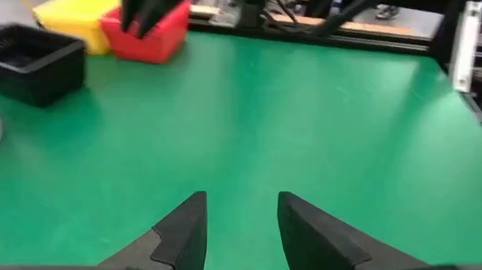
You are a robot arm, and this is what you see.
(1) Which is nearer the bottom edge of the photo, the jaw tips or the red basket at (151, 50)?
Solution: The jaw tips are closer to the bottom edge than the red basket at (151, 50).
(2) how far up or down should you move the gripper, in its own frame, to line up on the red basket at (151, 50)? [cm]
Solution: You'd move 5.7 cm up.
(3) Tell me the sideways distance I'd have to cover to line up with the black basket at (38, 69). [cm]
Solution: For the black basket at (38, 69): 22.9 cm left.
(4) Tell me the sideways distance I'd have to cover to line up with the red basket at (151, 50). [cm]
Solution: For the red basket at (151, 50): 11.5 cm left.
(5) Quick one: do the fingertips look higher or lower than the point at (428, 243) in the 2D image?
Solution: The fingertips are higher in the 2D image.
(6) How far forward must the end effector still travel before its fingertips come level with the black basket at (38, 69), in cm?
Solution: Approximately 27.6 cm.
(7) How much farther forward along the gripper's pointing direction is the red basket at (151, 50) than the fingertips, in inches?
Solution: 16.2 in ahead.
